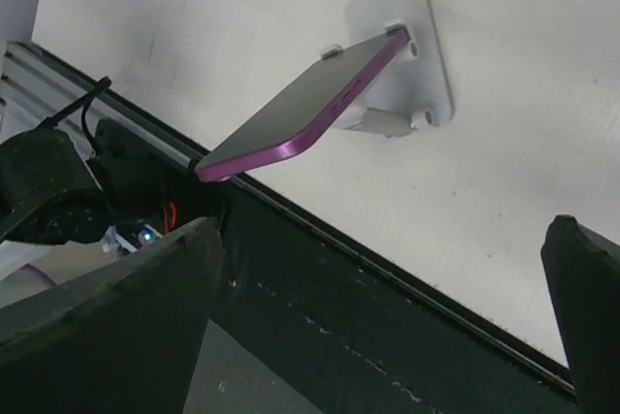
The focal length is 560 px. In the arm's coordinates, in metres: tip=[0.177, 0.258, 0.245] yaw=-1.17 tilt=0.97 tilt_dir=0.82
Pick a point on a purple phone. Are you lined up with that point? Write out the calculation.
Purple phone: pixel (307, 111)
Spot straight below the gripper: (575, 180)
Offset right in the picture ≈ -0.091 m
Offset up in the picture ≈ 0.037 m
Picture right, in the arm's axes = (cos(yaw), sin(yaw)) = (cos(-1.17), sin(-1.17)) = (0.390, -0.921)
Picture up, in the arm's axes = (-sin(yaw), cos(yaw)) = (0.921, 0.390)
Move = offset right · picture right + offset up · picture up = -0.091 · (0.390, -0.921) + 0.037 · (0.921, 0.390) = (-0.001, 0.098) m
Target = tip + move = (0.177, 0.258) + (-0.001, 0.098) = (0.176, 0.356) m
Length of the move = √((-0.001)² + 0.098²) = 0.098 m
Lined up (within 0.02 m)? 0.098 ≥ 0.02, so no
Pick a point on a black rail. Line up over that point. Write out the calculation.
Black rail: pixel (384, 324)
Spot straight below the gripper: (575, 180)
Offset right in the picture ≈ -0.140 m
Offset up in the picture ≈ -0.115 m
Picture right, in the arm's axes = (cos(yaw), sin(yaw)) = (cos(-1.17), sin(-1.17)) = (0.390, -0.921)
Picture up, in the arm's axes = (-sin(yaw), cos(yaw)) = (0.921, 0.390)
Move = offset right · picture right + offset up · picture up = -0.140 · (0.390, -0.921) + (-0.115) · (0.921, 0.390) = (-0.161, 0.084) m
Target = tip + move = (0.177, 0.258) + (-0.161, 0.084) = (0.016, 0.342) m
Length of the move = √((-0.161)² + 0.084²) = 0.182 m
Already lined up (within 0.02 m)? 0.182 ≥ 0.02, so no
